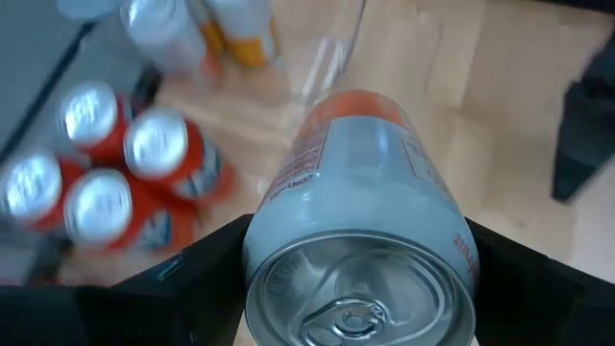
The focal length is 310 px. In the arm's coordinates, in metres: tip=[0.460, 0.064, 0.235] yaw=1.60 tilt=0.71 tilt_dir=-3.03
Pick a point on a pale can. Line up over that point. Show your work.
Pale can: at (360, 221)
Where the gripper would land: (339, 230)
Error right in the picture ≈ 0.005 m
Error up in the picture ≈ -0.005 m (measured parallel to the ground, though from here the point appears above the landing spot)
Picture right, in the arm's axes = (cos(yaw), sin(yaw)) = (cos(1.60), sin(1.60)) = (-0.029, 1.000)
Picture up, in the arm's axes = (-sin(yaw), cos(yaw)) = (-1.000, -0.029)
Move = error right × picture right + error up × picture up = 0.005 × (-0.029, 1.000) + (-0.005) × (-1.000, -0.029) = (0.005, 0.005) m
Goal = tip + move = (0.460, 0.064) + (0.005, 0.005) = (0.465, 0.069) m
Length of the move = √(0.005² + 0.005²) = 0.007 m
Lined up before moving (within 0.02 m)? 0.007 < 0.02, so yes
